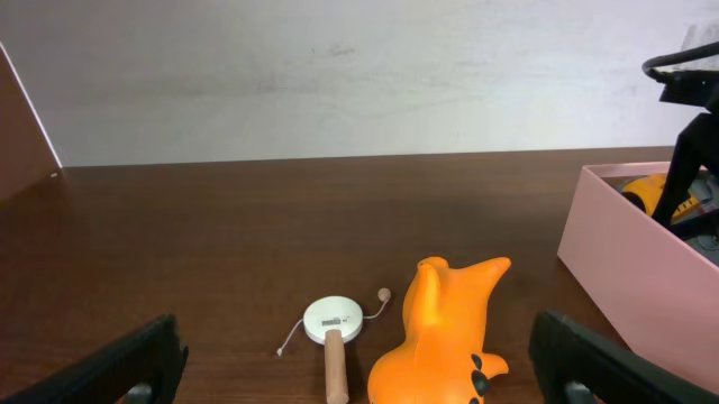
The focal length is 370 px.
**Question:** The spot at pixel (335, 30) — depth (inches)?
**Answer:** Estimated at 20.9 inches.

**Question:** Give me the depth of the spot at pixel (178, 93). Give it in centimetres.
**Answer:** Approximately 58.3 centimetres.

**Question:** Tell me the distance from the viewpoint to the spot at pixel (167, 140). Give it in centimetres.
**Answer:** Close to 62.3 centimetres.

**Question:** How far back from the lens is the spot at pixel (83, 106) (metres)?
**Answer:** Somewhere near 0.597 metres.

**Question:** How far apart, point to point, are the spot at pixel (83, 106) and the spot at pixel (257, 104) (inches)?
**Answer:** It comes to 11.5 inches.

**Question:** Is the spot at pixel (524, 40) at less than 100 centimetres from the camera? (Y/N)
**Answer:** Y

